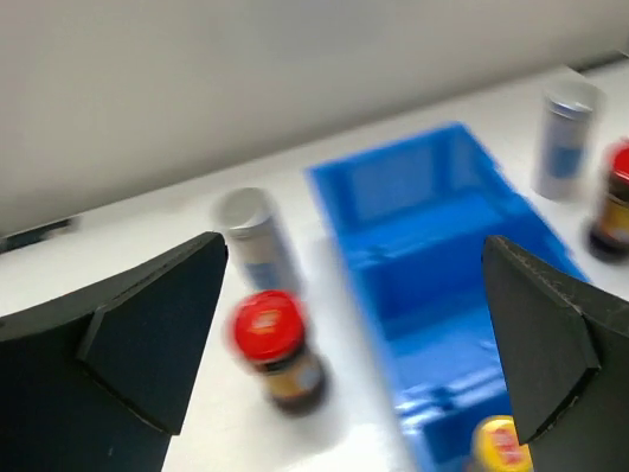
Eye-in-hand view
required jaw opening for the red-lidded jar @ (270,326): 4.9 cm.
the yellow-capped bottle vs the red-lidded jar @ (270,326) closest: The yellow-capped bottle.
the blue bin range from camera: 64.3 cm.
